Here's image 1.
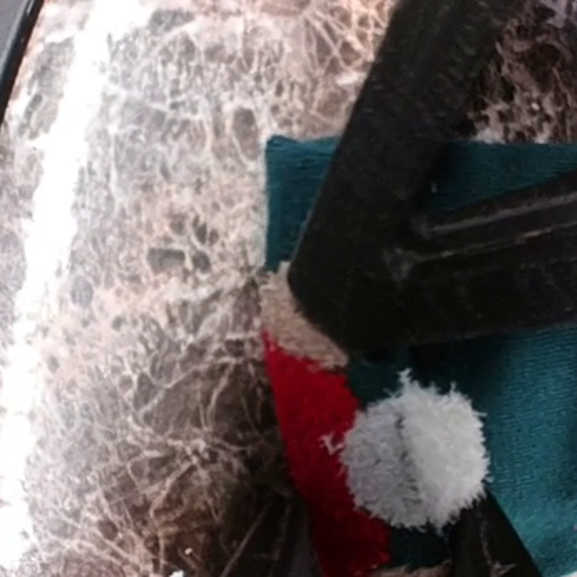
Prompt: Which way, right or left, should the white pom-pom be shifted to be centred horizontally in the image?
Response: Left.

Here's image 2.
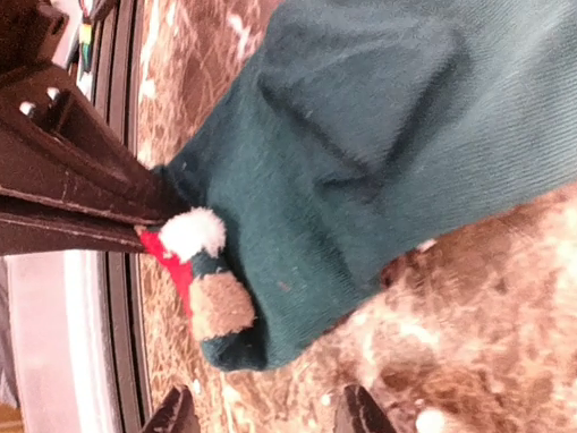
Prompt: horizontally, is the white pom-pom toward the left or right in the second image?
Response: Left.

